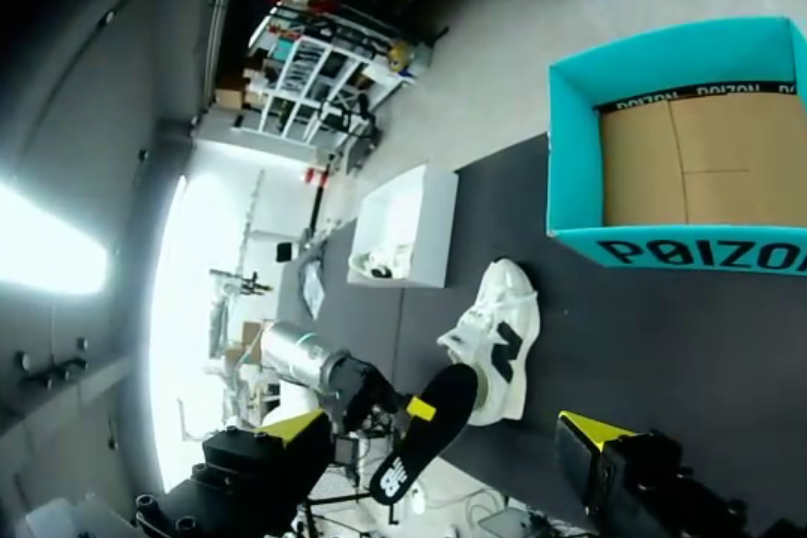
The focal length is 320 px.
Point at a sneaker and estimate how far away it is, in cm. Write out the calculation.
Position in the image: (491, 340)
Edges: (471, 425), (504, 260)
Span in the image = √((504 − 471)² + (425 − 260)²) = 168 px
Physical span ≈ 28.3 cm
Distance from the camera = focal length × physical span ÷ span in the image = 320 × 28.3 ÷ 168 = 53.9 cm
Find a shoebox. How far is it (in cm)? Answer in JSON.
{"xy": [684, 140], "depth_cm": 32.2}
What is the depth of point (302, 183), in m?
4.751
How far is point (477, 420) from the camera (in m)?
0.498
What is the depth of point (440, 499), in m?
1.790
